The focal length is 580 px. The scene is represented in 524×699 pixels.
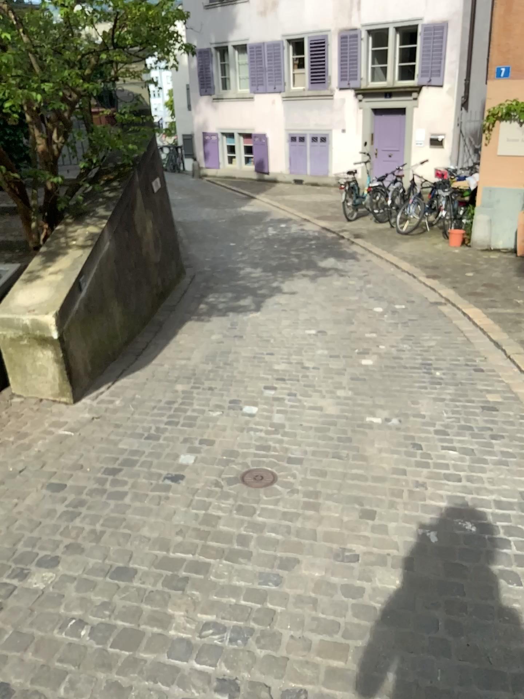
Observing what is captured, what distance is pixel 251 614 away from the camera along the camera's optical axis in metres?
2.03

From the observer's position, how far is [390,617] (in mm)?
2010

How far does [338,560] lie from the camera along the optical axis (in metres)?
2.30

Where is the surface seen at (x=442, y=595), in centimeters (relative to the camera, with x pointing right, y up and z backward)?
(66, -92, -211)

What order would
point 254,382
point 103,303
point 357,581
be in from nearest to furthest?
point 357,581, point 254,382, point 103,303

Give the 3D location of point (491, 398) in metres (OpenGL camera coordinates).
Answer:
(1.54, -0.38, -3.91)

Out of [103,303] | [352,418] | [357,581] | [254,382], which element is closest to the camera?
[357,581]

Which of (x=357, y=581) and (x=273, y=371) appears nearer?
(x=357, y=581)

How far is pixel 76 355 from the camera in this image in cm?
378

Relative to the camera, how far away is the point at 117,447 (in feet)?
10.4

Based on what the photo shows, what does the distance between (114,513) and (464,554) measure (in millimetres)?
1488

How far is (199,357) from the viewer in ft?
15.2

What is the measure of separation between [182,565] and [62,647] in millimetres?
525

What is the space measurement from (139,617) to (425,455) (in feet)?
5.71

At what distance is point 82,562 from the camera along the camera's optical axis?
2291 millimetres

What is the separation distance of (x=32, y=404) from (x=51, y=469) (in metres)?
0.90

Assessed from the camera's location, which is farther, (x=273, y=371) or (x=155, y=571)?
(x=273, y=371)

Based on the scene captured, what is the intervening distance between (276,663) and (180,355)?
122 inches

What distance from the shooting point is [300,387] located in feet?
13.4

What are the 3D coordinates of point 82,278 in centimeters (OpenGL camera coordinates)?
(-120, 43, -392)

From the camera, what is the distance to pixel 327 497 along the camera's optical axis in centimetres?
274

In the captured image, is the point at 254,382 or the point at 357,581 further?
the point at 254,382

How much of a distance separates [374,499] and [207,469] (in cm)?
84
